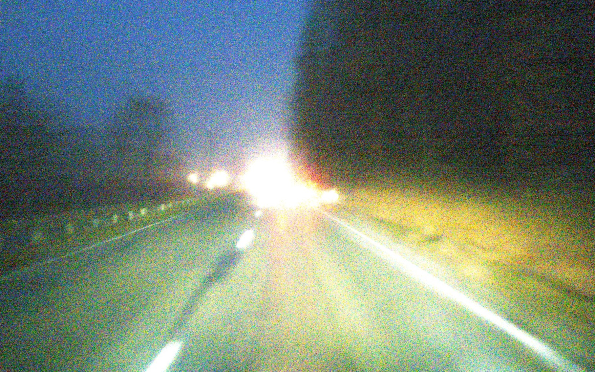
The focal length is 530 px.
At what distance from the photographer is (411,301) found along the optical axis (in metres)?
7.41

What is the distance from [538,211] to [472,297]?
17.7 feet

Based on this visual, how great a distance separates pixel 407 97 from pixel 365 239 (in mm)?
12532

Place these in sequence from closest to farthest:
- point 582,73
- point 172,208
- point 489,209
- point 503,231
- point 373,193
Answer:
point 503,231, point 489,209, point 582,73, point 172,208, point 373,193

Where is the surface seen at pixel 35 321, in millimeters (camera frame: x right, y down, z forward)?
(-3063, 1509, 6265)

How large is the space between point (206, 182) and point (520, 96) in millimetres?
50118

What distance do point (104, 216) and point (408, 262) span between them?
9.64m

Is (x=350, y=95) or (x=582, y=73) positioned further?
(x=350, y=95)

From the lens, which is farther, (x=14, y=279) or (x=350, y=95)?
(x=350, y=95)

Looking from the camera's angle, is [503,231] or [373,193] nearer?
[503,231]

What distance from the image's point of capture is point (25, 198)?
48165mm

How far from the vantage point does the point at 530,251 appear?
9745 millimetres

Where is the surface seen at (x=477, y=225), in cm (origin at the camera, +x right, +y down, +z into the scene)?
(453, 94, 1327)

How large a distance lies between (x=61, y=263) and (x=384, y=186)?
24145 millimetres

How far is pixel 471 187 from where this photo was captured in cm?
1884

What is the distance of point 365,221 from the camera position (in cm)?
2178

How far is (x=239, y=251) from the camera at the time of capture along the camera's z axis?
13.5 meters

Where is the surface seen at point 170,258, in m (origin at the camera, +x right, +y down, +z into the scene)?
(-2.71, 1.48, 11.41)

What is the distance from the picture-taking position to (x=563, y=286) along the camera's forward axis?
784 cm

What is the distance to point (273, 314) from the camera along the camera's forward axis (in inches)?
272

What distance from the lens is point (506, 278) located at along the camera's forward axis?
7918 mm

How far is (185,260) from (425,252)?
202 inches

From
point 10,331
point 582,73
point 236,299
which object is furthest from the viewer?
point 582,73
